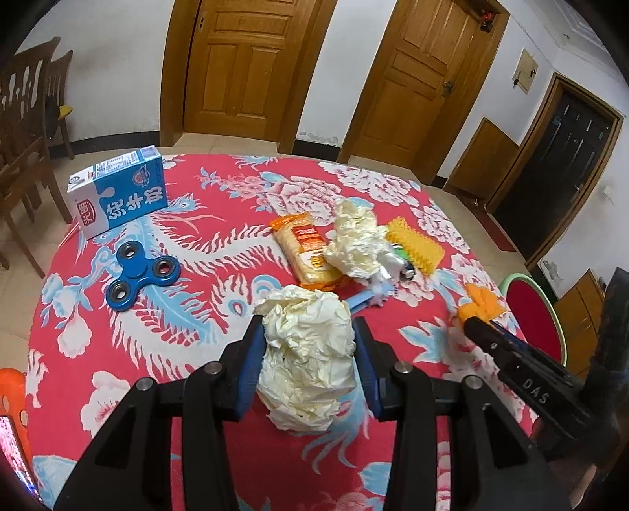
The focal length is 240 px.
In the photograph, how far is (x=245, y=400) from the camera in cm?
6.8

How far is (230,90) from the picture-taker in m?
1.374

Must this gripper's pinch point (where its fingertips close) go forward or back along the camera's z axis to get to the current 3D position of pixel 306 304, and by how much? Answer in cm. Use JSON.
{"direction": "back", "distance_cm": 2.2}

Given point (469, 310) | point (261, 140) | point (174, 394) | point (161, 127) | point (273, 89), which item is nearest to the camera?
point (174, 394)

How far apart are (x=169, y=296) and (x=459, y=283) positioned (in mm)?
323

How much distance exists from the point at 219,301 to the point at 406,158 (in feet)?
7.741

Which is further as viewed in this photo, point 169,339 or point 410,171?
point 410,171

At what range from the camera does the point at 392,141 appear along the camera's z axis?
6.234ft

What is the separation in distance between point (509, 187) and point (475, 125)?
962 mm

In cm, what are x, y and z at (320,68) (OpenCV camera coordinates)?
(5.9, -120.9, 117.9)

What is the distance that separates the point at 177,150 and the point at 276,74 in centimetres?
87.1

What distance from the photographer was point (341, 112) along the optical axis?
144.7 cm

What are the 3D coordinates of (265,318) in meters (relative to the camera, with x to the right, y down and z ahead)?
(-0.021, 0.027, 0.108)

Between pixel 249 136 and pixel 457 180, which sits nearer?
pixel 249 136

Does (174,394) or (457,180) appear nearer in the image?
(174,394)

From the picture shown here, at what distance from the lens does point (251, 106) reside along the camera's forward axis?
149.7 centimetres

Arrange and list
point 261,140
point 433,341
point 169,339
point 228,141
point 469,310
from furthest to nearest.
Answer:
1. point 261,140
2. point 228,141
3. point 433,341
4. point 469,310
5. point 169,339

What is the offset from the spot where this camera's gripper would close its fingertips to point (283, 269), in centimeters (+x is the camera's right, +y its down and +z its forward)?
(-2.5, -2.6, 8.7)

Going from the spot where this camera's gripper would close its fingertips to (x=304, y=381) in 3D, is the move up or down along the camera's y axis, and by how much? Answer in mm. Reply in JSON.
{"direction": "down", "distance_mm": 17}

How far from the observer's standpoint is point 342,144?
5.428 feet

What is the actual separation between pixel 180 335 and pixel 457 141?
236.0 centimetres

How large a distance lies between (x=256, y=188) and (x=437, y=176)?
7.343ft

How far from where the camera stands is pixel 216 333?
16.1 cm

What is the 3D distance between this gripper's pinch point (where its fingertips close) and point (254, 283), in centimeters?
8.5

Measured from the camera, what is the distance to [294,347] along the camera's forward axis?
9.7cm

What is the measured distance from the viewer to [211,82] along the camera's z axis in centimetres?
129.9

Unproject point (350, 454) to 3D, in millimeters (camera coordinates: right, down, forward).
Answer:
(27, 132, 124)
